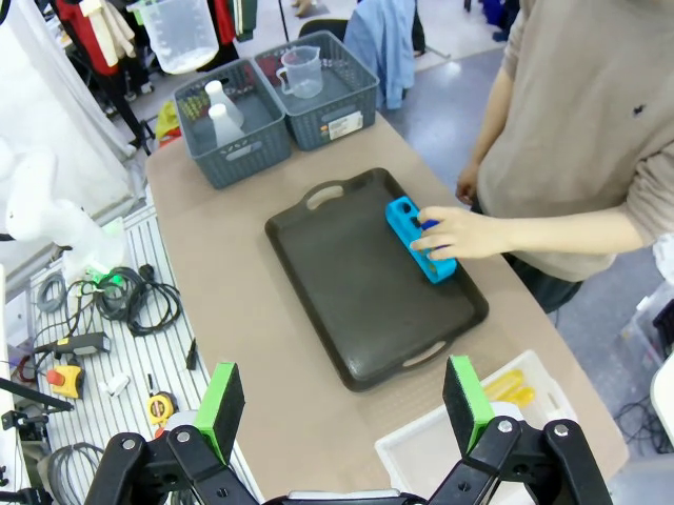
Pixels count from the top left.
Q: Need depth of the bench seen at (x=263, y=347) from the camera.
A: 67.4 cm
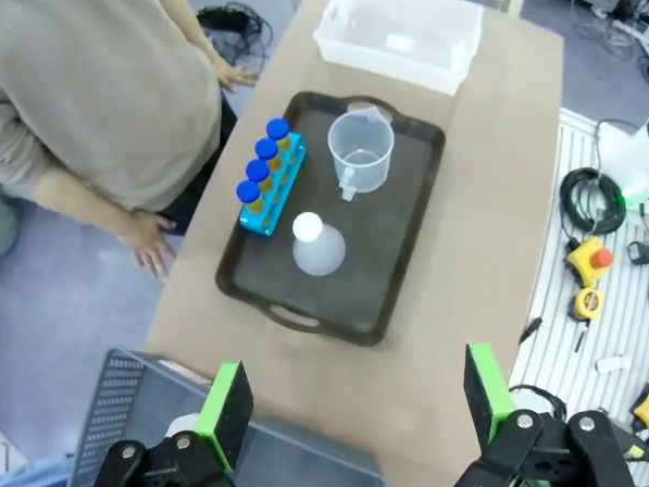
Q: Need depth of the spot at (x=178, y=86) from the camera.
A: 62.1 cm
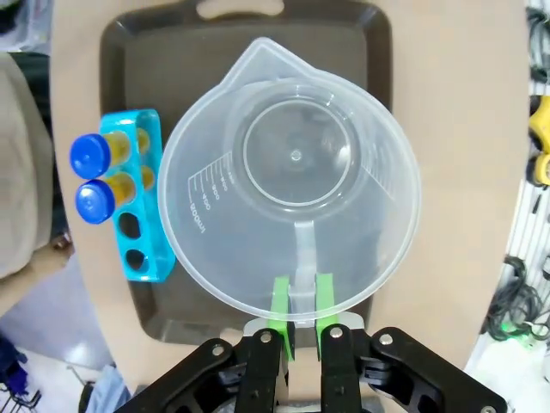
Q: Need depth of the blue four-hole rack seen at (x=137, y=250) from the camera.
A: 29.2 cm
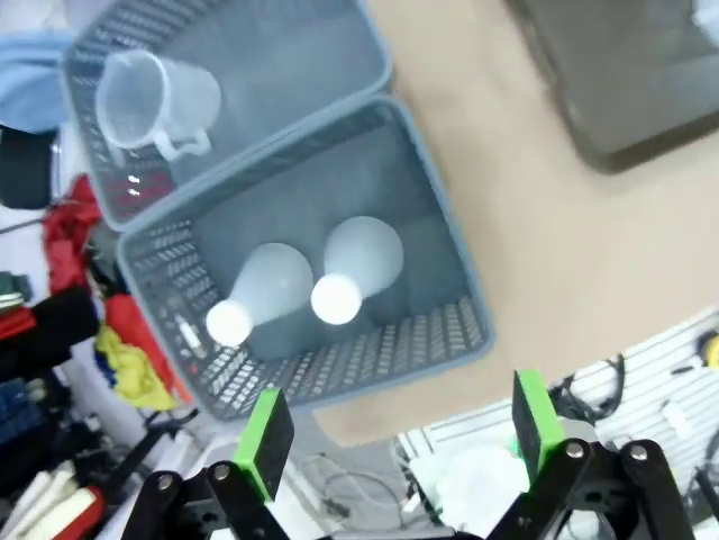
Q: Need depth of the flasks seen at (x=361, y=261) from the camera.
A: 34.4 cm
